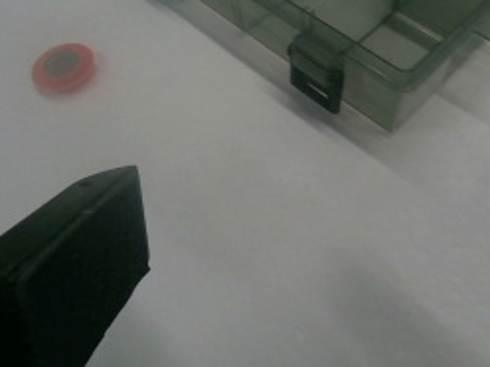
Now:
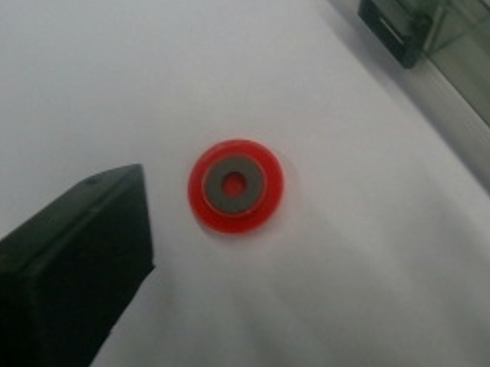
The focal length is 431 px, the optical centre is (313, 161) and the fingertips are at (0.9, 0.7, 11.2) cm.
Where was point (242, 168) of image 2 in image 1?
[68, 55]
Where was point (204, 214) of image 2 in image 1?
[41, 82]
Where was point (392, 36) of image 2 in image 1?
out of view
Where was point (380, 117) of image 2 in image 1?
[160, 26]
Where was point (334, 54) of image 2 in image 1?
[131, 0]
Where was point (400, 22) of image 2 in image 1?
out of view
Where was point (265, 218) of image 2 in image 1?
[84, 82]
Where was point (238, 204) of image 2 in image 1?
[63, 73]
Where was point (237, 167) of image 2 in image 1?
[65, 55]
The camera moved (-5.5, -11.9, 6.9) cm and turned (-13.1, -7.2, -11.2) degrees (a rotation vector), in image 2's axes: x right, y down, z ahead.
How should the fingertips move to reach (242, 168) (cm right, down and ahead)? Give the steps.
In image 1: (68, 55)
Lens distortion: small
Without the rotation = (68, 55) rotated by (13.1, 7.2, 11.2) degrees = (151, -91)
Shift in y = -91 - 168 = -259 px
Pixels from centre = -91 - 161 = -252 px
Depth = (focal length × move down - pixels from centre × move ahead) / shift = (431 × (-11.9) - (-252) × 6.9) / (-259) = (-5128.9 - (-1738.8)) / (-259) = -3390.1 / (-259) = 13.1 cm
Right of the camera = (x - centre x) × depth / focal length = (242 - 313) × 13.1 / 431 = -2.2 cm
Down from the camera = (y - centre y) × depth / focal length = (168 - 161) × 13.1 / 431 = 0.2 cm
From the fingertips = (right, down, depth) - fingertips = (-2.2, 0.2, 13.1) - (0.9, 0.7, 11.2) = (-3.1, -0.5, 1.9) cm
Would the fingertips close on that exact spot? no
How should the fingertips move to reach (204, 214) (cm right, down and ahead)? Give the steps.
In image 1: (41, 82)
Lens distortion: small
Without the rotation = (41, 82) rotated by (13.1, 7.2, 11.2) degrees = (123, -65)
Shift in y = -65 - 214 = -279 px
Pixels from centre = -65 - 161 = -226 px
Depth = (focal length × move down - pixels from centre × move ahead) / shift = (431 × (-11.9) - (-226) × 6.9) / (-279) = (-5128.9 - (-1559.4)) / (-279) = -3569.5 / (-279) = 12.8 cm
Right of the camera = (x - centre x) × depth / focal length = (204 - 313) × 12.8 / 431 = -3.2 cm
Down from the camera = (y - centre y) × depth / focal length = (214 - 161) × 12.8 / 431 = 1.6 cm
From the fingertips = (right, down, depth) - fingertips = (-3.2, 1.6, 12.8) - (0.9, 0.7, 11.2) = (-4.1, 0.9, 1.6) cm
Would the fingertips close on that exact spot? maybe
